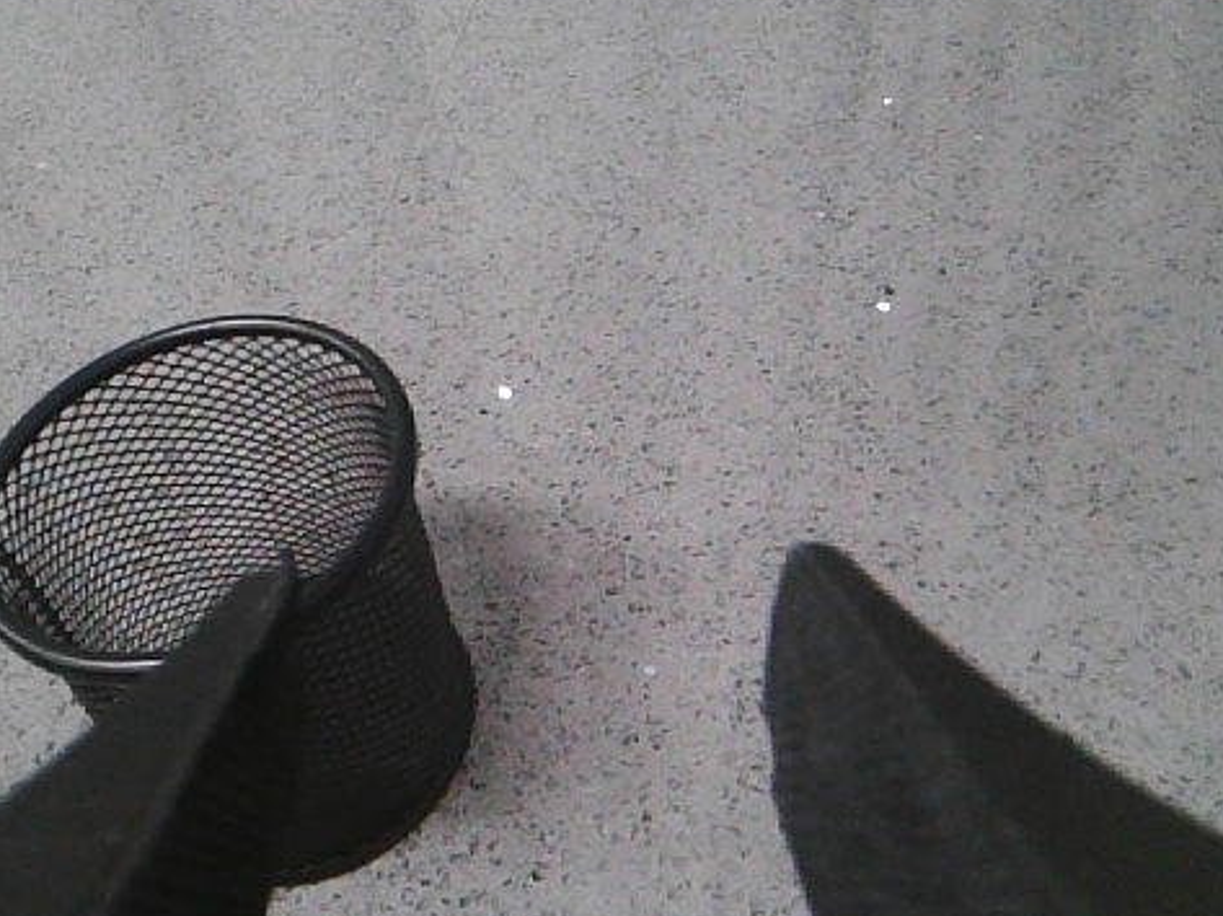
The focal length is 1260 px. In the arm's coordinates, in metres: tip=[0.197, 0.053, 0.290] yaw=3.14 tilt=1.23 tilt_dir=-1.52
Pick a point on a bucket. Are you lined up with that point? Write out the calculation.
Bucket: at (202, 526)
Spot straight below the gripper: below the picture
Gap right in the picture ≈ -0.104 m
Gap up in the picture ≈ 0.139 m
Picture right, in the arm's axes = (cos(yaw), sin(yaw)) = (cos(3.14), sin(3.14)) = (-1.000, 0.002)
Picture up, in the arm's axes = (-sin(yaw), cos(yaw)) = (-0.002, -1.000)
Move = gap right * picture right + gap up * picture up = -0.104 * (-1.000, 0.002) + 0.139 * (-0.002, -1.000) = (0.104, -0.139) m
New position = tip + move = (0.197, 0.053) + (0.104, -0.139) = (0.301, -0.086) m
Distance to move = sqrt(0.104^2 + (-0.139)^2) = 0.174 m
Lined up (within 0.02 m)? 0.174 >= 0.02, so no
